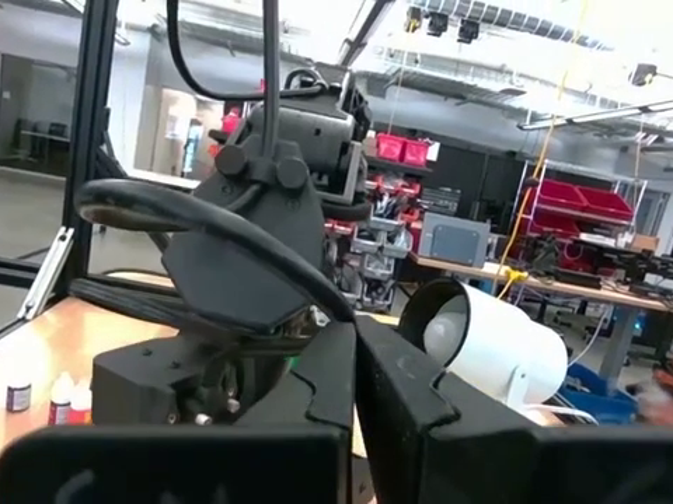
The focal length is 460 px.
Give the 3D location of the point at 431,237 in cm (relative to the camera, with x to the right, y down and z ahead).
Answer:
(48.2, -7.5, 237.4)

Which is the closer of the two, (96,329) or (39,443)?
(39,443)

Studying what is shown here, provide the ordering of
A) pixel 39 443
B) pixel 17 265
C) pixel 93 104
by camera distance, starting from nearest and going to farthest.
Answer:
1. pixel 39 443
2. pixel 93 104
3. pixel 17 265

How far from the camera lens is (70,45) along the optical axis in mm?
4396

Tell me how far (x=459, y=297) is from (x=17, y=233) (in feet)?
12.04

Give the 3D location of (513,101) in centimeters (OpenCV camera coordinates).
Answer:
(187.9, -160.4, 494.9)

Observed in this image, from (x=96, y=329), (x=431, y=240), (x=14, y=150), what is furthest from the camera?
(x=14, y=150)

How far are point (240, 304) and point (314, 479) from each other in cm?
14.4

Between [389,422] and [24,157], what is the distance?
552.5 centimetres

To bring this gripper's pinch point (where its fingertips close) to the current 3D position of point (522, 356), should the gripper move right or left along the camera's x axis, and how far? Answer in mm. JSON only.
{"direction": "right", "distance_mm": 176}

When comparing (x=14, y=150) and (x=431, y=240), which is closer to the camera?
(x=431, y=240)

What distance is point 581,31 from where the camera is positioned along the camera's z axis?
155.82 inches

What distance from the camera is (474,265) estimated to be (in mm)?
2361

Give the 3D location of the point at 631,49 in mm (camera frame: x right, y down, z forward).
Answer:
(2593, -1786, 4147)

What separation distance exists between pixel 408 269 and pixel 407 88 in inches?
120.43

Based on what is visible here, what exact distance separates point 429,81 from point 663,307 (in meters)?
3.15

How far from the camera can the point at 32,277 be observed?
0.68 m

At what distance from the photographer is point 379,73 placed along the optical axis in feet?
15.79

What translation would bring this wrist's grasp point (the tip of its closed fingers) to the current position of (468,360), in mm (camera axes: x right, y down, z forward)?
(118, 82, 319)

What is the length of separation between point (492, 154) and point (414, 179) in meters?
2.86

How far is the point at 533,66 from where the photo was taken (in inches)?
184.48

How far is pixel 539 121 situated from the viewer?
16.460ft

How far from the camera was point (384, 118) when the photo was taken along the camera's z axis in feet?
16.29

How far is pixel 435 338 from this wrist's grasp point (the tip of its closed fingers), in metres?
0.40

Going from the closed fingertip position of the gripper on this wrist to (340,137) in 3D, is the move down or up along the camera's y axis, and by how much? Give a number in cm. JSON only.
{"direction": "up", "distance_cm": 8.3}

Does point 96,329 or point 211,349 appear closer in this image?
point 211,349

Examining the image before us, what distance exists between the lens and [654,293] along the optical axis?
3040 millimetres
